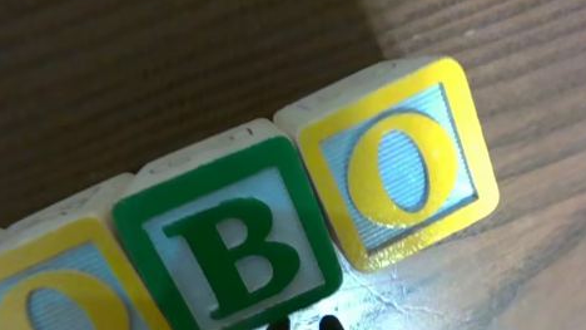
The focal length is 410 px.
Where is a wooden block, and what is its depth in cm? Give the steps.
Pixel: (386, 129)
Opposite edges: (319, 195), (477, 116)
Apparent size = √((477 − 319)² + (195 − 116)²) = 177 px
True size ≈ 3.0 cm
Depth = focal length × true size / apparent size = 410 × 3.0 / 177 = 6.9 cm
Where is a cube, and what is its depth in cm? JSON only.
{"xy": [43, 313], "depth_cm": 6.3}
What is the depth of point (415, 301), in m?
0.113
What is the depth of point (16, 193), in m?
0.086
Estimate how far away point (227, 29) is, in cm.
8.5
